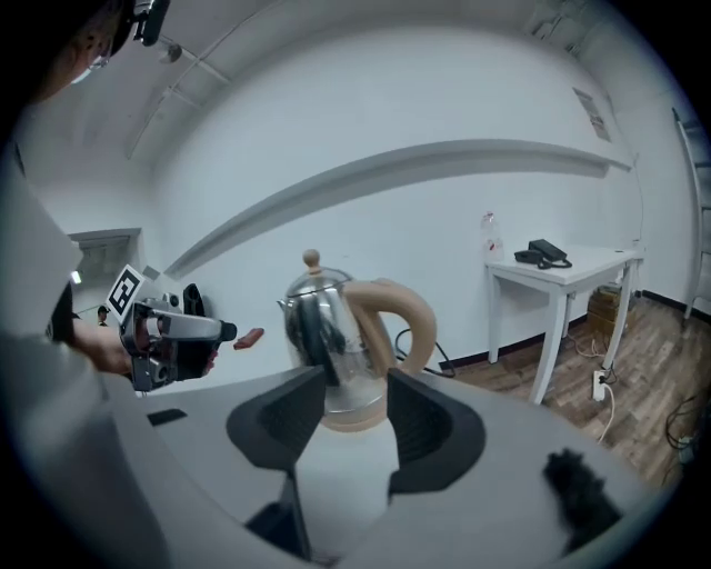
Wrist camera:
Query: Quick one: the spot at pixel (304, 220) or the spot at pixel (266, 287), which is farther out from the camera?
Result: The spot at pixel (266, 287).
Query: Could you work out the distance between the spot at pixel (277, 227) and the spot at pixel (448, 341)? Round it. Write numbers in words.
Result: One hundred forty-four centimetres.
Query: is the spot at pixel (448, 341) more distant from the lens than the spot at pixel (280, 193)
Answer yes or no.
Result: Yes.
Query: Looking at this photo, what's the depth of the spot at pixel (277, 227)? Round it. Write numbers in words.
Result: One hundred seven centimetres.
Query: Less than 50 centimetres from the camera: is that where the spot at pixel (296, 199) is? Answer yes or no.
Result: No.
